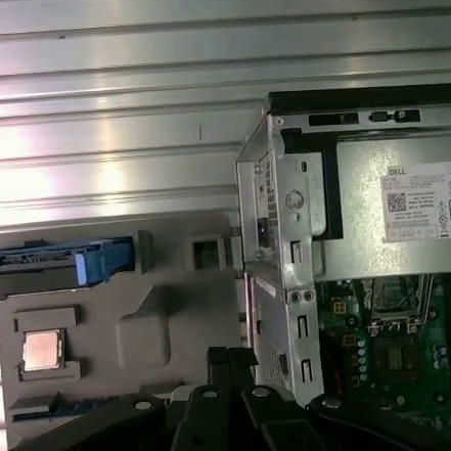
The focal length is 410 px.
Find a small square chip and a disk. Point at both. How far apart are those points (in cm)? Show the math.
Small square chip: pixel (42, 349), depth ≈ 35.4 cm
Disk: pixel (21, 268), depth ≈ 22.1 cm
Difference across the image ≈ 10.0 cm
Depth difference = 35.4 − 22.1 = 13.3 cm
Distance = √(difference across the image² + depth difference²) = √(10.0² + 13.3²) = 16.6 cm
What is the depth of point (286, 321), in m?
0.205
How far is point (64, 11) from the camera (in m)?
0.387
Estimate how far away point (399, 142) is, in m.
0.223
